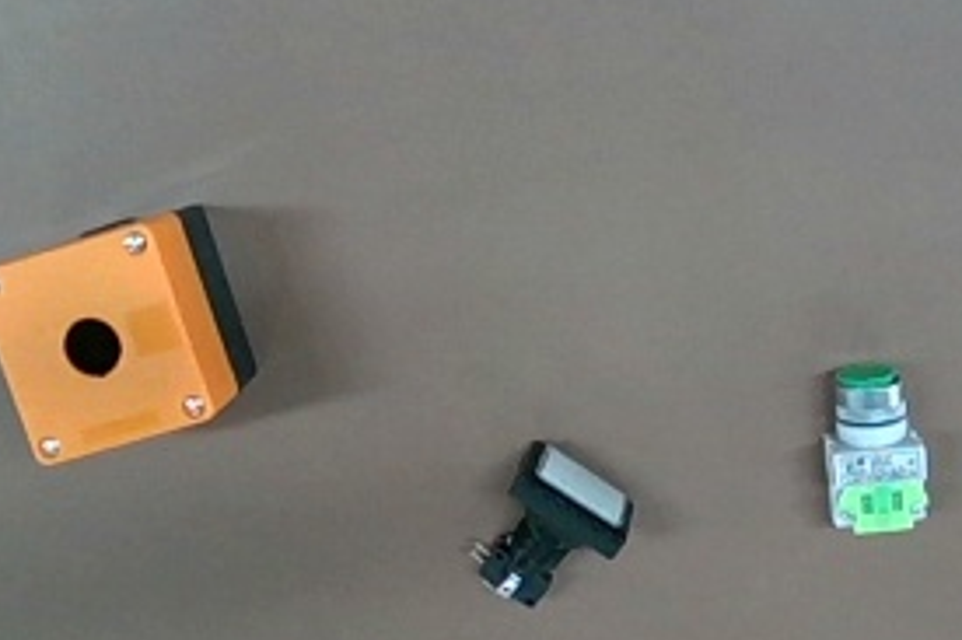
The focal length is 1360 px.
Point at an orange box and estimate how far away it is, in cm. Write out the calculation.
Position in the image: (117, 333)
Edge pixels: (5, 375), (231, 300)
Apparent span = √((231 − 5)² + (375 − 300)²) = 238 px
Physical span ≈ 8.7 cm
Distance from the camera = focal length × physical span / apparent span = 1360 × 8.7 / 238 = 49.7 cm
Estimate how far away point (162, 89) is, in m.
0.543
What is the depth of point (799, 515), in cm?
56.8
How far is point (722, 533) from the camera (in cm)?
57.0
